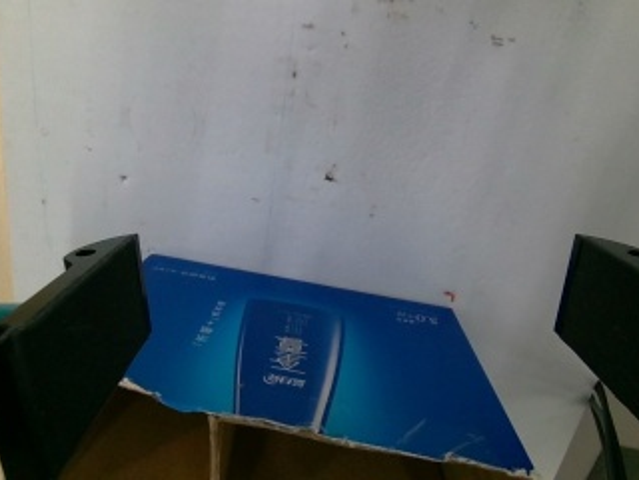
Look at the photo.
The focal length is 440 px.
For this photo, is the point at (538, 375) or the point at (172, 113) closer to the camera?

the point at (172, 113)

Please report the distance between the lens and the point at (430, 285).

roughly 35.0 cm

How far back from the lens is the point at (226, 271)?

roughly 33.9 cm

